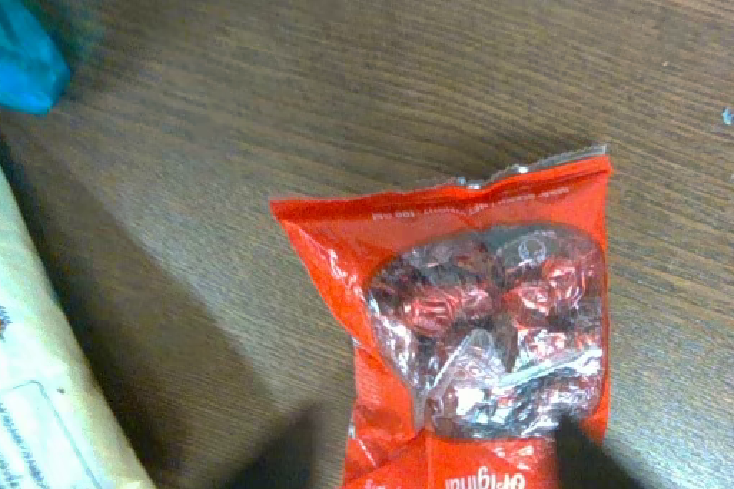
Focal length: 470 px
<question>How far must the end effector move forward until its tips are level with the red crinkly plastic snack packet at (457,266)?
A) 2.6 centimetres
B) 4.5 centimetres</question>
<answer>A)</answer>
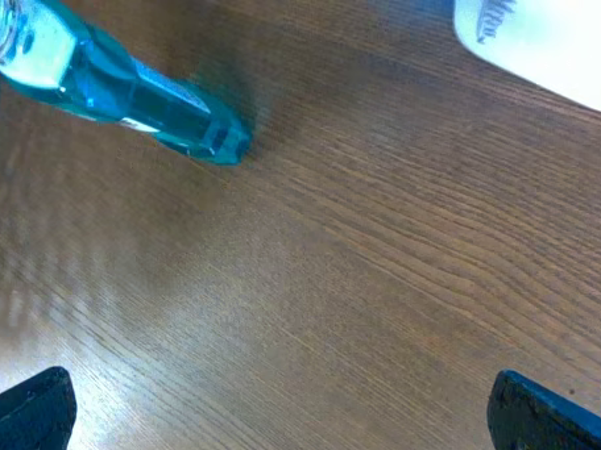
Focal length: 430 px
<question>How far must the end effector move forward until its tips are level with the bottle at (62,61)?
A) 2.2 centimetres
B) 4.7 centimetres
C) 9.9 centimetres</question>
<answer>C)</answer>
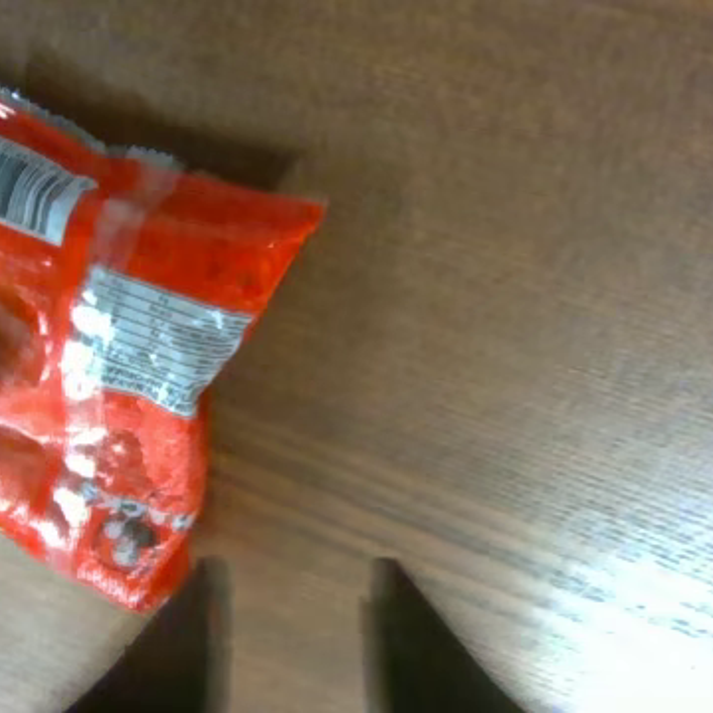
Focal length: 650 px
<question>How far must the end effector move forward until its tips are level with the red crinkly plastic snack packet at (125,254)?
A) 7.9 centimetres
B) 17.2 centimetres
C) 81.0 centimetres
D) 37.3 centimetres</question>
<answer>A)</answer>
